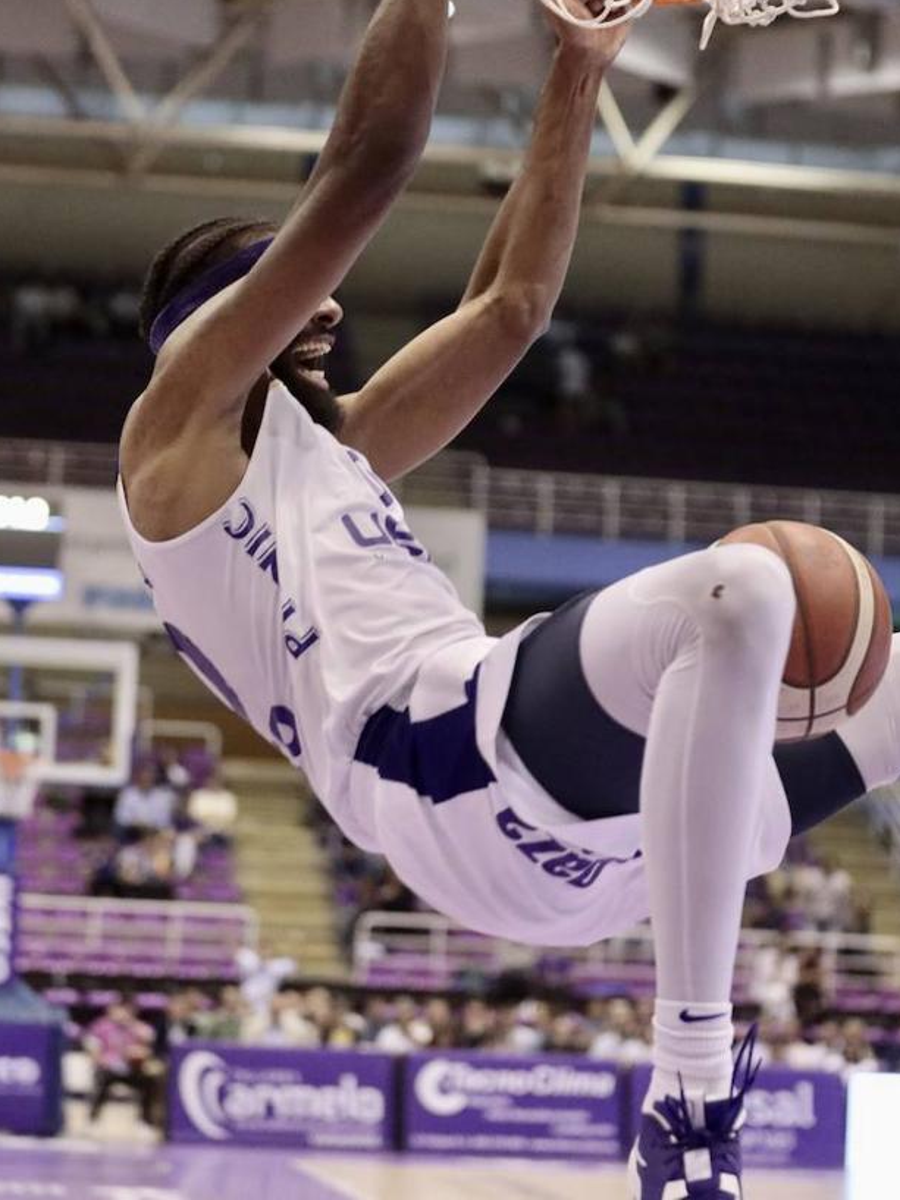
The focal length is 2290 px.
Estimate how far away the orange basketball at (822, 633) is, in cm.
276.6
